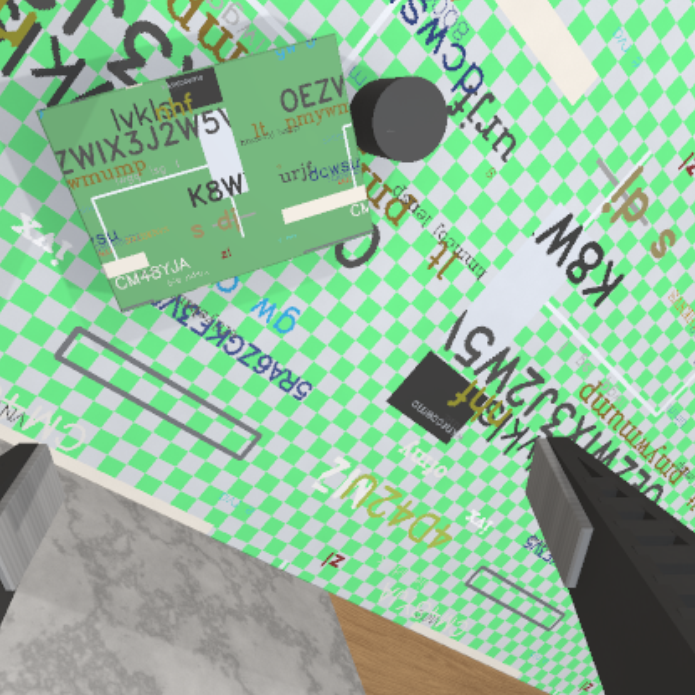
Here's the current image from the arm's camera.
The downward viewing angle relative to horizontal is 60°.
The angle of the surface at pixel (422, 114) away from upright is 90°.
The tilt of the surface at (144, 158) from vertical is 90°.
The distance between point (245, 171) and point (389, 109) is 7 cm.
